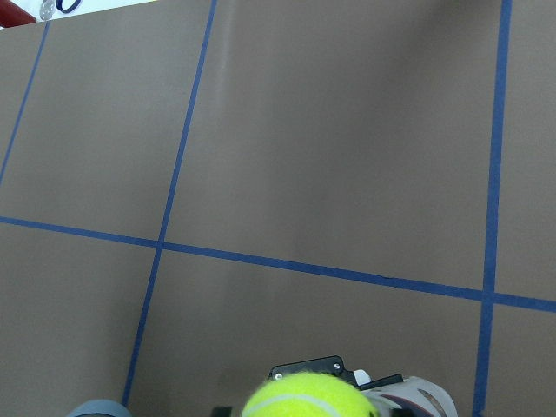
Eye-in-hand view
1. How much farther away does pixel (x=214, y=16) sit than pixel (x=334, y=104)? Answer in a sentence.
The extra depth of pixel (x=214, y=16) over pixel (x=334, y=104) is 0.117 m.
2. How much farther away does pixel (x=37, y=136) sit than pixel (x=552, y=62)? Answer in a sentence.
The extra depth of pixel (x=37, y=136) over pixel (x=552, y=62) is 0.316 m.
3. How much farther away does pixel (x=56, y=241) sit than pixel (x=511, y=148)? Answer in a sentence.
The extra depth of pixel (x=56, y=241) over pixel (x=511, y=148) is 0.236 m.
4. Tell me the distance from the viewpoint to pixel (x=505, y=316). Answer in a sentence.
Relative to the camera, pixel (x=505, y=316) sits at a depth of 0.369 m.
